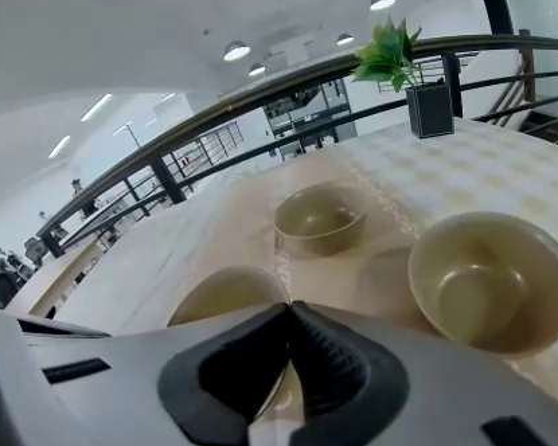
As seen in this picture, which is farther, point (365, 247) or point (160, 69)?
point (160, 69)

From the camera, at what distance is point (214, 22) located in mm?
2272

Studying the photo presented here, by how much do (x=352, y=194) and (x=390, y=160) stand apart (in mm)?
192

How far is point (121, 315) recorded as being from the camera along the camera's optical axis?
284 mm

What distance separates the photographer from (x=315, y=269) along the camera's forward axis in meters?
0.225

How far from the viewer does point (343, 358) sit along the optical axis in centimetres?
7.3

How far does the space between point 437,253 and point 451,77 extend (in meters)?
0.978

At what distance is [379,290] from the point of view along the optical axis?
171 millimetres

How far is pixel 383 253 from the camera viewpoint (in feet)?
0.661

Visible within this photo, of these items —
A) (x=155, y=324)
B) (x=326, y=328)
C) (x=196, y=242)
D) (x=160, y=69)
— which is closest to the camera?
(x=326, y=328)

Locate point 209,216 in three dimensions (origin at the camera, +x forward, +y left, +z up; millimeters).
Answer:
(473, 167, 13)

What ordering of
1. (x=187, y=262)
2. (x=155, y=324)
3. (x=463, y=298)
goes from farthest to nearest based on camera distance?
(x=187, y=262)
(x=155, y=324)
(x=463, y=298)

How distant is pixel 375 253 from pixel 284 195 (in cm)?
24.2

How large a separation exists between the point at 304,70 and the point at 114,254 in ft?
2.897

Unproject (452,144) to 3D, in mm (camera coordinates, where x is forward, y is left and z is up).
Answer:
(312, -354, 153)

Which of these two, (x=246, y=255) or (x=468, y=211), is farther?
(x=246, y=255)

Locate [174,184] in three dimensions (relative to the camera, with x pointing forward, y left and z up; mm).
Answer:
(872, 486, 169)

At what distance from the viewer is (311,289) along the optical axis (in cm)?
20.5

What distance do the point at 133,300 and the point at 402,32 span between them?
0.683m

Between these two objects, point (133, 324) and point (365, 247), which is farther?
point (133, 324)

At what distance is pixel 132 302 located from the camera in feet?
0.990

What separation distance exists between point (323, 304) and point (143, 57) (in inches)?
140.10

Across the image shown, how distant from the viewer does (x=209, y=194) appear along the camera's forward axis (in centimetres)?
63.1
